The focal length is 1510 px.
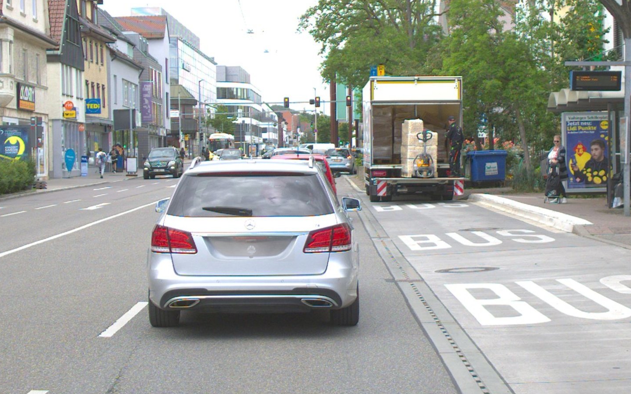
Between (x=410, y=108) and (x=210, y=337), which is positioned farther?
(x=410, y=108)

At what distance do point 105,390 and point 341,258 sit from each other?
285 cm

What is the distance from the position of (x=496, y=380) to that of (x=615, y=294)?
5477 mm

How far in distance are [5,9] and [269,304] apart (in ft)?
182

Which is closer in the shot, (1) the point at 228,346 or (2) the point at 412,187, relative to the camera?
(1) the point at 228,346

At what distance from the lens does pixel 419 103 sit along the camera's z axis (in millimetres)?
47687

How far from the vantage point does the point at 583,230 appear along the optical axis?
25617 millimetres

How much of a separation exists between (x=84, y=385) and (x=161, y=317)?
2776 mm

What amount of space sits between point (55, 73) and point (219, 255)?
65.6 meters

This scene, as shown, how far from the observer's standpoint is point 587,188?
126 ft

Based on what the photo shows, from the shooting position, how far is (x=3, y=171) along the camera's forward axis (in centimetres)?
4915

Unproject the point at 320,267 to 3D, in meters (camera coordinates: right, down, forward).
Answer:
(0.04, 0.55, 11.94)

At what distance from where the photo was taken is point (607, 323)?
13138 mm

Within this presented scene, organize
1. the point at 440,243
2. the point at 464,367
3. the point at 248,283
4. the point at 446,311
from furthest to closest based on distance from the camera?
the point at 440,243, the point at 446,311, the point at 248,283, the point at 464,367

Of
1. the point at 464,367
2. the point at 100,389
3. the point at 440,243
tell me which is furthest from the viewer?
the point at 440,243

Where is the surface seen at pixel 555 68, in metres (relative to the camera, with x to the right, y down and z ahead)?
(7.41, -3.93, 46.65)

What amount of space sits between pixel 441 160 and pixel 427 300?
24815mm

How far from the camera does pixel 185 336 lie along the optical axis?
496 inches

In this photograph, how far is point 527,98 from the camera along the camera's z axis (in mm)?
46567

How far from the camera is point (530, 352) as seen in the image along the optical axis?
1151 centimetres

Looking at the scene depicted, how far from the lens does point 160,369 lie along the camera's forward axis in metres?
10.8

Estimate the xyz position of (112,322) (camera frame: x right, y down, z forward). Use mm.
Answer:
(-1832, 1126, 13569)

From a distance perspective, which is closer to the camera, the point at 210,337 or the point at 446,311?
the point at 210,337
